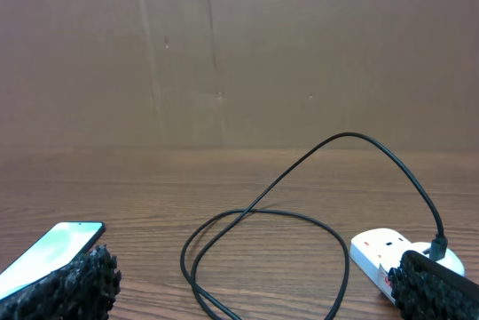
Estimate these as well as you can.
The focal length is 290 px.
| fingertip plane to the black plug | 4.9 in |
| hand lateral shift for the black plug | 6.1 in to the right |
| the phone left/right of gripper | left |
